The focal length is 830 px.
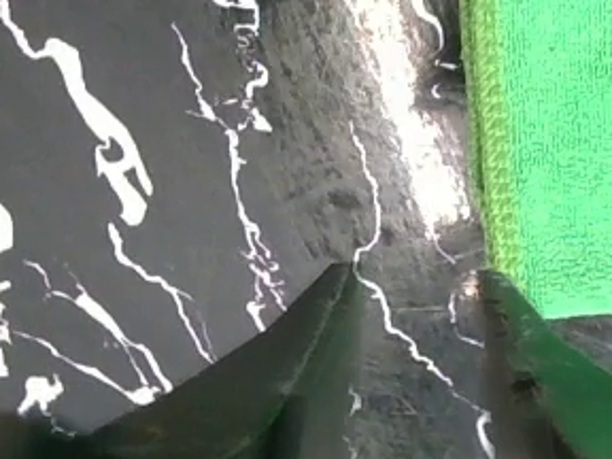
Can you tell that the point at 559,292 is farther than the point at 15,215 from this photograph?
No

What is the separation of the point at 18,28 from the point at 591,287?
0.15m

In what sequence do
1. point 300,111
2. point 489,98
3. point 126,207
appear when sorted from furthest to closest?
point 126,207 → point 300,111 → point 489,98

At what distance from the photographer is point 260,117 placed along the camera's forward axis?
21.0 cm

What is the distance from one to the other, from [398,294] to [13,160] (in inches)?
4.30

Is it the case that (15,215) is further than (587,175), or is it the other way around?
(15,215)

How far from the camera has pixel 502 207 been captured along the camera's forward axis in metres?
0.18

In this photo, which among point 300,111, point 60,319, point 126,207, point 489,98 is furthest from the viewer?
point 60,319

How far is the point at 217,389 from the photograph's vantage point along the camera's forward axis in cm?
9.2

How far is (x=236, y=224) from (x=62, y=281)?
5.8 centimetres

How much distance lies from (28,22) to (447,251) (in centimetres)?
12.0

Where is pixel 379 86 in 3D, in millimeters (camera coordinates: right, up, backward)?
(18, 35, -198)

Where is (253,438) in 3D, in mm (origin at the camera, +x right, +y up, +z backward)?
(-4, -18, -75)

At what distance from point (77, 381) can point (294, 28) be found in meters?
0.13

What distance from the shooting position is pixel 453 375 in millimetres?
232

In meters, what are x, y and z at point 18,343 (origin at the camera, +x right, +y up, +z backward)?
(-0.085, -0.034, -0.265)

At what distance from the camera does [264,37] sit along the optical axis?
0.656 ft

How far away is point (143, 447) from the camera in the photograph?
74 millimetres

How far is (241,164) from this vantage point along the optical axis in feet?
0.71

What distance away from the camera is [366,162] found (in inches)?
8.20

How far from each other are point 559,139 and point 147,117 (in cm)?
10.5

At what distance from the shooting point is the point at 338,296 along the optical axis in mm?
126
